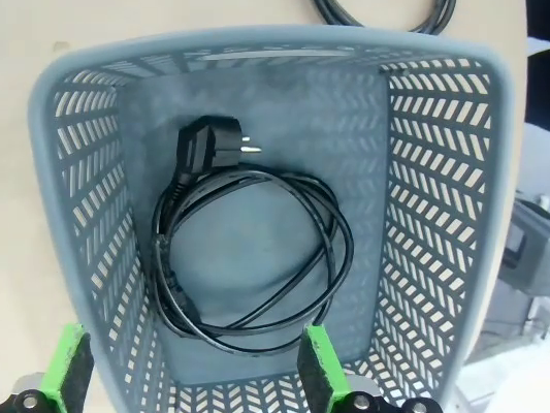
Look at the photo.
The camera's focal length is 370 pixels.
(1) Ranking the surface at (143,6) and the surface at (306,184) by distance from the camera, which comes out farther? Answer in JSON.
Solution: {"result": "surface at (306,184)"}
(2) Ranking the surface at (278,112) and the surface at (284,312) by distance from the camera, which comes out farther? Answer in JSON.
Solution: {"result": "surface at (284,312)"}
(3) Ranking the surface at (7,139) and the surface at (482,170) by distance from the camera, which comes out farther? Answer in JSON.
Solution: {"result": "surface at (7,139)"}
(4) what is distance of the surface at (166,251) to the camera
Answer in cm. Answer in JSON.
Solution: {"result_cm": 26.1}
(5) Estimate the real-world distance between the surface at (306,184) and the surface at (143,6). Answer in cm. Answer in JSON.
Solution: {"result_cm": 17.5}
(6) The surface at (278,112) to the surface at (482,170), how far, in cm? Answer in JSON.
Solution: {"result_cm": 14.4}
